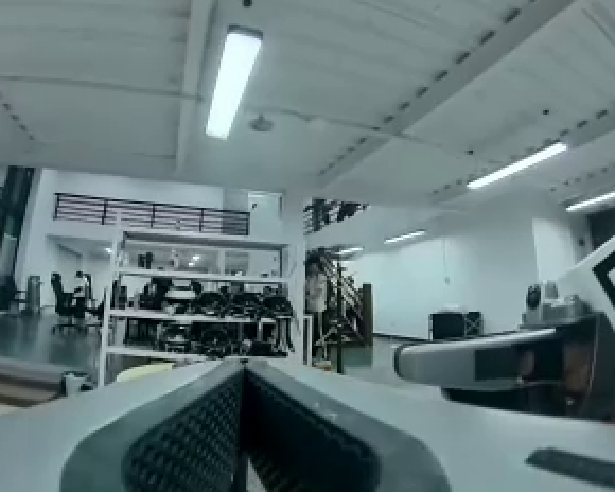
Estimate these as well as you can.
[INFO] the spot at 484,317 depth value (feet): 17.9
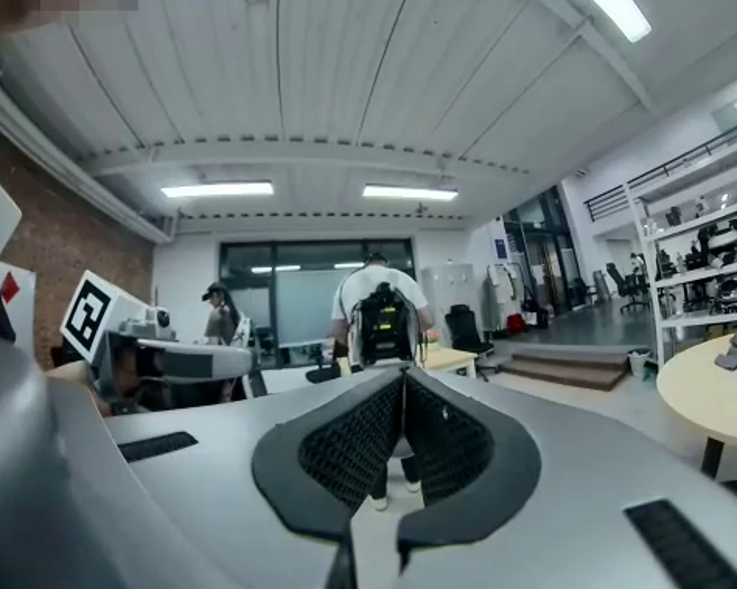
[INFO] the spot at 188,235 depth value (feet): 11.4
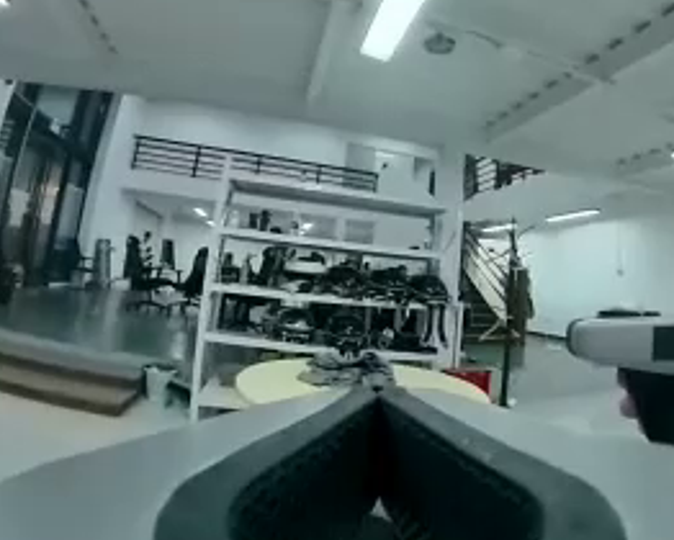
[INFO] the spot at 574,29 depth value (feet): 6.3
